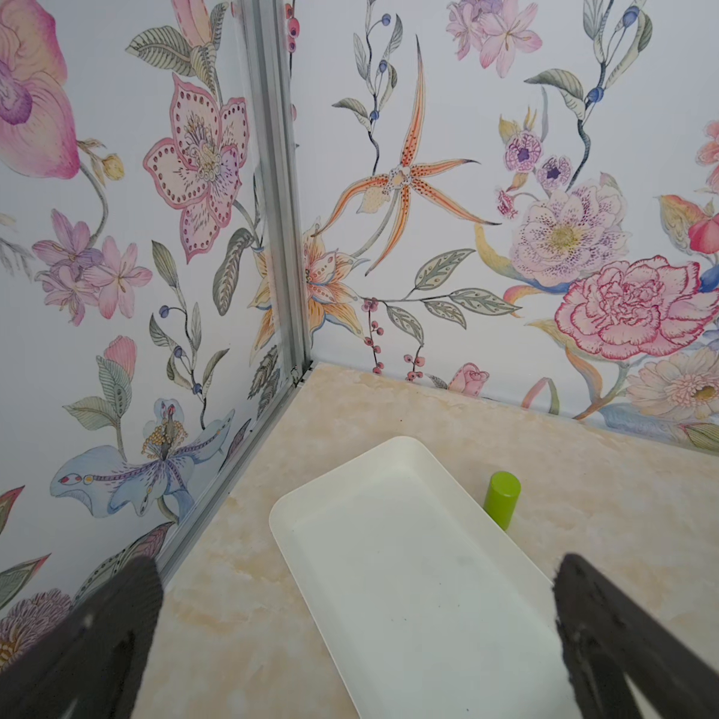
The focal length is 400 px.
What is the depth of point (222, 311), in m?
0.489
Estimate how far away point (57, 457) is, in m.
0.323
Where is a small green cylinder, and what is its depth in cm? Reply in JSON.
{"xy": [503, 492], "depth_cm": 39.8}
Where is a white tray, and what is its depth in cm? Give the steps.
Location: (426, 595)
Edges: (330, 651), (527, 557)
Apparent size = sqrt((527 - 330)^2 + (651 - 557)^2) = 218 px
Physical size: about 18.9 cm
Depth = focal length * physical size / apparent size = 400 * 18.9 / 218 = 34.7 cm
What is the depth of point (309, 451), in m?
0.509
